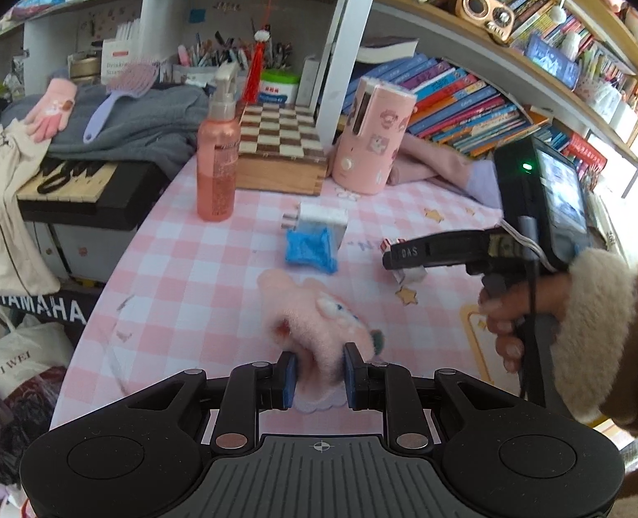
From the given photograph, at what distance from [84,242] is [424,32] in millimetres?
1166

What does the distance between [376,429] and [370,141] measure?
340 millimetres

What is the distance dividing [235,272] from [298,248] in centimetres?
6.4

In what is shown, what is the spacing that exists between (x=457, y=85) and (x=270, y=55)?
0.427 meters

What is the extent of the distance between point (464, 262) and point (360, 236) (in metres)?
0.193

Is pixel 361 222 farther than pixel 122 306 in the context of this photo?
Yes

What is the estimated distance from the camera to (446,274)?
0.355 metres

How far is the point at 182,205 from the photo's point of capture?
0.336m

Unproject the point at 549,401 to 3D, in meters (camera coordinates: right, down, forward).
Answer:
(0.129, 0.077, 0.122)

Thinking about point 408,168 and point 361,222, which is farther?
point 408,168

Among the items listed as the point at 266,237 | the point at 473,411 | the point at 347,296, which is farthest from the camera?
the point at 266,237

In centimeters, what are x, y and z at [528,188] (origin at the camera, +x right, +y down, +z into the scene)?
(11.9, -4.2, 14.3)

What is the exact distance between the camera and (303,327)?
126 mm

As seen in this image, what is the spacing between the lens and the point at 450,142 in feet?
2.110

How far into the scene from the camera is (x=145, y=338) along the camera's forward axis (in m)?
0.209

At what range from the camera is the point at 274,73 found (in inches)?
21.79

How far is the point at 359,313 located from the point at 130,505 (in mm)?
256

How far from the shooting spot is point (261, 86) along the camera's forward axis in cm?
55.0

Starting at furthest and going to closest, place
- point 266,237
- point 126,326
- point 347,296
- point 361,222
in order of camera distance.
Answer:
point 361,222, point 266,237, point 347,296, point 126,326

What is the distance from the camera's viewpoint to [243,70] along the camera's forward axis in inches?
23.74

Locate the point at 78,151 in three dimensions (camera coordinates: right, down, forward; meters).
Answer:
(-0.345, -0.160, 0.324)

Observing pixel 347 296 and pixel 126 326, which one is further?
pixel 347 296

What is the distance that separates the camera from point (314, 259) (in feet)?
0.973
